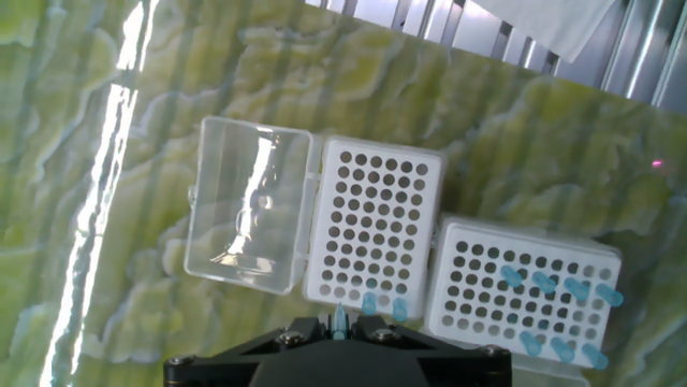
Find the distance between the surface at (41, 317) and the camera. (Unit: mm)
414 millimeters.
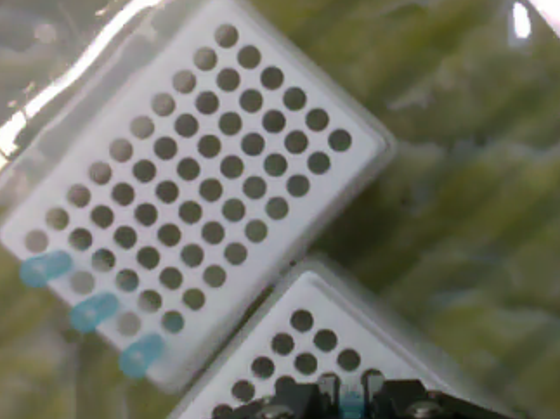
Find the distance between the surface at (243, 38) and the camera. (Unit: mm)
264 millimeters.
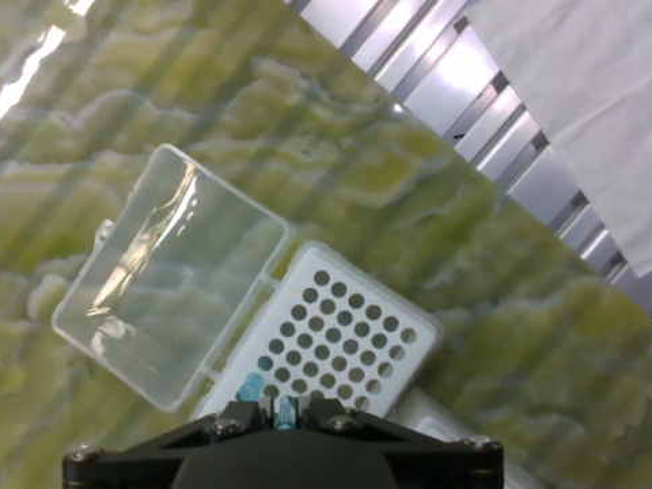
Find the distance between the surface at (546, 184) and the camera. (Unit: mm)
363 millimeters.
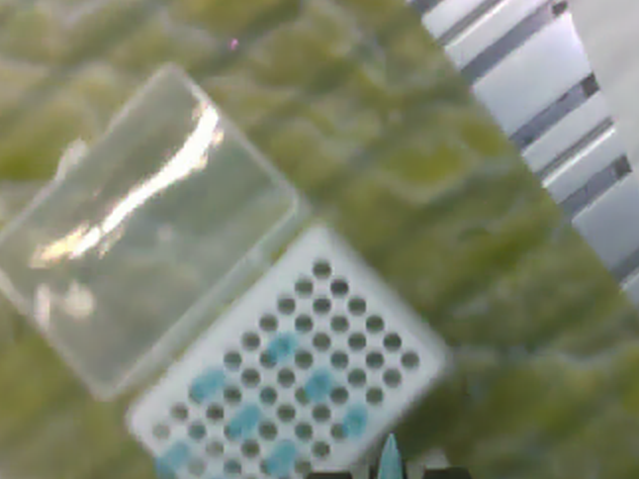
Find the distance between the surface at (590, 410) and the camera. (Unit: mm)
414 millimeters.
